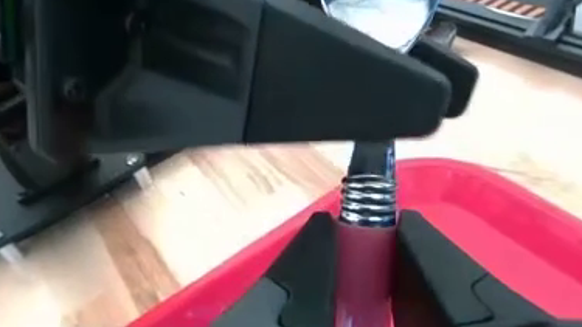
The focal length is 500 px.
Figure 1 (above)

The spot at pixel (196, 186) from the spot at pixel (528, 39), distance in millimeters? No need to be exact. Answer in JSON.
{"value_mm": 290}
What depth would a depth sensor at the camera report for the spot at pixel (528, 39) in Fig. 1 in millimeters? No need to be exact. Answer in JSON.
{"value_mm": 401}
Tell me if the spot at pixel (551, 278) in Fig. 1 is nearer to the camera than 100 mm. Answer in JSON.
{"value": false}
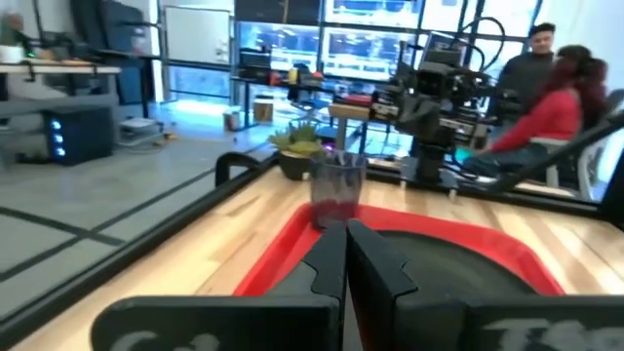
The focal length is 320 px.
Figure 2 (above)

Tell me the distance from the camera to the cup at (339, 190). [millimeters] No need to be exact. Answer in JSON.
{"value_mm": 443}
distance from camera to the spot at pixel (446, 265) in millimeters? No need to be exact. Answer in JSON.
{"value_mm": 402}
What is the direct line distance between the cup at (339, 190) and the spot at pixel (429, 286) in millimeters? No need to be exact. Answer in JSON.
{"value_mm": 381}
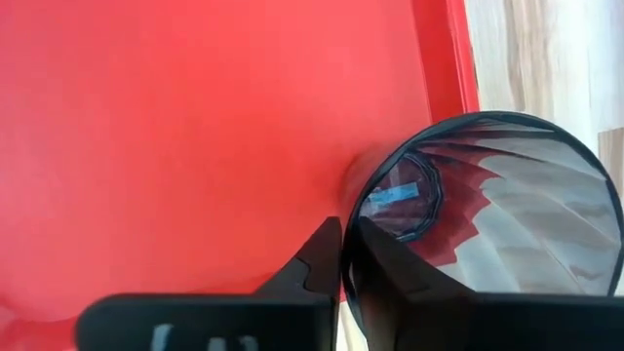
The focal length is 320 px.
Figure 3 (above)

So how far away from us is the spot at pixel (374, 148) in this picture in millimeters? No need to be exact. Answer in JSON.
{"value_mm": 204}
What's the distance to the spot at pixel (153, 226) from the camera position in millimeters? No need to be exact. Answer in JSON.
{"value_mm": 205}
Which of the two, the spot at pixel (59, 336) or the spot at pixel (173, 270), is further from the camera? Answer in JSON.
{"value": "spot at pixel (173, 270)"}
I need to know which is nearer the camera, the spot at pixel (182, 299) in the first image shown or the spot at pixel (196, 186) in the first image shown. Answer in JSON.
{"value": "spot at pixel (182, 299) in the first image shown"}
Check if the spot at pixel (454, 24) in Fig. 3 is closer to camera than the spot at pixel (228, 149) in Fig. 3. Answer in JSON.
{"value": true}
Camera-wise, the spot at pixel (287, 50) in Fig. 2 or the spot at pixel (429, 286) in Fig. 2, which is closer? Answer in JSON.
{"value": "spot at pixel (429, 286) in Fig. 2"}
